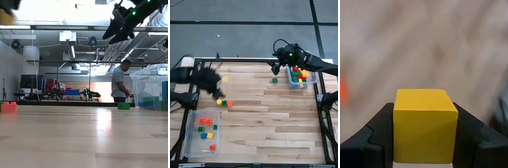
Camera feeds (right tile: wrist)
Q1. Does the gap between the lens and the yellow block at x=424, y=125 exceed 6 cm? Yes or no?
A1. Yes.

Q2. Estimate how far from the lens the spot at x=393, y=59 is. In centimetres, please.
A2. 34.5 cm.

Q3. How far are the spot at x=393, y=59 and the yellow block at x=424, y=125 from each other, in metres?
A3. 0.279 m.

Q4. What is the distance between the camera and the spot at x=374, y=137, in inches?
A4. 2.5 in.

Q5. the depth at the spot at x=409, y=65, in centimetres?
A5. 36.8 cm.

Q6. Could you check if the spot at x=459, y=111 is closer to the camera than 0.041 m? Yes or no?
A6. No.

